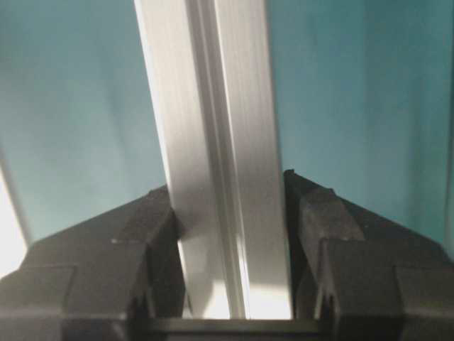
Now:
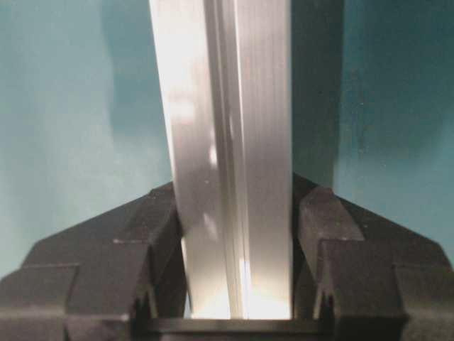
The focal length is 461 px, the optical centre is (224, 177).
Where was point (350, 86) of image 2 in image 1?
[305, 33]
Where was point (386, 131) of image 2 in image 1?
[321, 49]
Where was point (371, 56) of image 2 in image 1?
[311, 21]
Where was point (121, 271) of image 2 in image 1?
on the gripper
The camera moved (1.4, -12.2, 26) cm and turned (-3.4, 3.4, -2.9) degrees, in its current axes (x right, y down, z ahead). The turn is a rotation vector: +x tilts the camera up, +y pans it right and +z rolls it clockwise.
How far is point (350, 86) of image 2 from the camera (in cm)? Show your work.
Same point in image 1: (305, 33)
Lens distortion: small
Without the rotation = (305, 33) rotated by (3.4, -3.4, 2.9) degrees = (286, 8)
Shift in y = 8 - 86 = -78 px
Pixels from centre = 8 - 177 = -169 px
Depth = (focal length * move down - pixels from centre * move ahead) / shift = (461 * (-12.2) - (-169) * 26) / (-78) = (-5624.2 - (-4394)) / (-78) = -1230.2 / (-78) = 15.8 cm
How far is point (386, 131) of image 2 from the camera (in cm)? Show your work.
Same point in image 1: (321, 49)
Lens distortion: small
Without the rotation = (321, 49) rotated by (3.4, -3.4, 2.9) degrees = (301, 25)
Shift in y = 25 - 131 = -106 px
Pixels from centre = 25 - 177 = -152 px
Depth = (focal length * move down - pixels from centre * move ahead) / shift = (461 * (-12.2) - (-152) * 26) / (-106) = (-5624.2 - (-3952)) / (-106) = -1672.2 / (-106) = 15.8 cm
